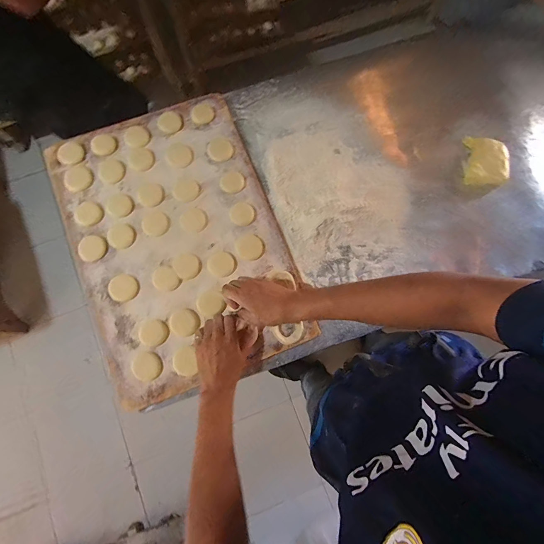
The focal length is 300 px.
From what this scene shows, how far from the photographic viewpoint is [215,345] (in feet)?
1.803

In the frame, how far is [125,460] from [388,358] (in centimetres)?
146.3

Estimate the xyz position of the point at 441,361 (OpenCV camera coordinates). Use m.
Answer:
(0.253, 0.134, 0.449)

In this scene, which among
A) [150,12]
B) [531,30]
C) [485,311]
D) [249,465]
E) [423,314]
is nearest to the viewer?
[485,311]

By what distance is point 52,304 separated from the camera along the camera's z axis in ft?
5.267

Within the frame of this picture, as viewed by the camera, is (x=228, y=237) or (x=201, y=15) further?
(x=201, y=15)

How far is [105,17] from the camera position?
125.0cm

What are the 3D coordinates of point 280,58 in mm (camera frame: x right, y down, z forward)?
(45, -1130, 1593)

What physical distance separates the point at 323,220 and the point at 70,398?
1.558 meters

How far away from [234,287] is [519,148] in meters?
0.758

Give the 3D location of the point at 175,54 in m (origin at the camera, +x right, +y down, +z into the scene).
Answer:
(-0.463, -1.037, 1.437)

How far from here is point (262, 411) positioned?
4.952ft

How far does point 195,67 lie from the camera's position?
152.1 centimetres

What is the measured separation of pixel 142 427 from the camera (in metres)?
1.439

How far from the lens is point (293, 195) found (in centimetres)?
66.1

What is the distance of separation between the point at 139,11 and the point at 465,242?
150.5 centimetres

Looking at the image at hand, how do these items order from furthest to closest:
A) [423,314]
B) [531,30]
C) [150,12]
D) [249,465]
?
[249,465], [150,12], [531,30], [423,314]

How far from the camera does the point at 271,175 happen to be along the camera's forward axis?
2.217 feet

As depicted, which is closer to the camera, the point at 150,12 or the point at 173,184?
the point at 173,184

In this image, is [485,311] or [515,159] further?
[515,159]

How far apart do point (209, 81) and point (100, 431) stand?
1853mm

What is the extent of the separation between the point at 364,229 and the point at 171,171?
1.463ft

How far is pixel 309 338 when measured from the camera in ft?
2.053
